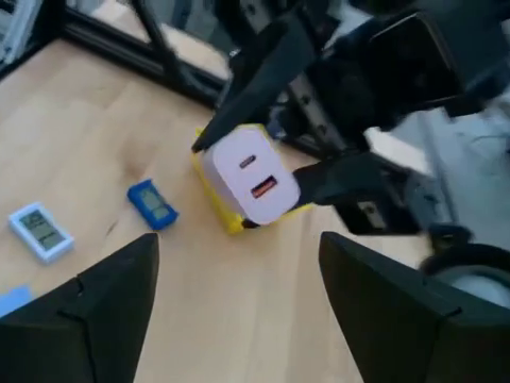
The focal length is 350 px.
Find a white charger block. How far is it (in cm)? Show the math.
Location: (251, 180)
Endpoints: (223, 138), (279, 217)
Size in pixels = √((279 − 223)² + (217 − 138)²) = 97 px
Actual size ≈ 4.5 cm
Depth = focal length × actual size ÷ size in pixels = 350 × 4.5 ÷ 97 = 16.2 cm
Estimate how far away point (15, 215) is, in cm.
35.4
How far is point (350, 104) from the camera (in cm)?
21.3
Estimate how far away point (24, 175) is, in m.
0.404
